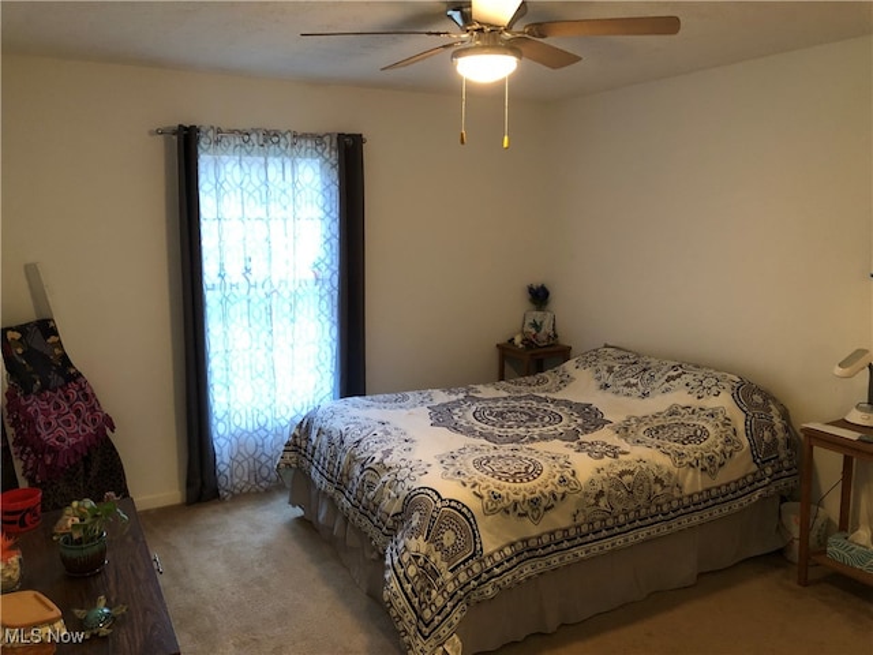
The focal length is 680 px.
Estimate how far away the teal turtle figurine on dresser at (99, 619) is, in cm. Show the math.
Edges: (81, 630), (126, 607)
Physical size ≈ 14.5 cm
Apparent size = √((126 − 81)² + (630 − 607)²) = 51 px
Depth = focal length × physical size / apparent size = 680 × 14.5 / 51 = 193.3 cm
